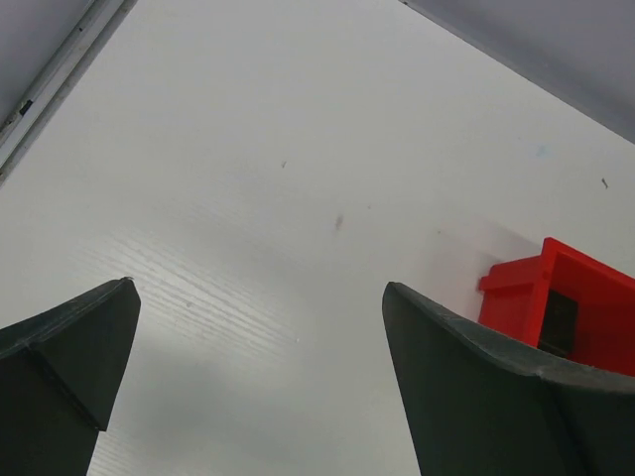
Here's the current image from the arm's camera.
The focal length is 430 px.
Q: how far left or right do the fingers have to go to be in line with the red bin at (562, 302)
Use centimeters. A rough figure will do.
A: Right 29 cm.
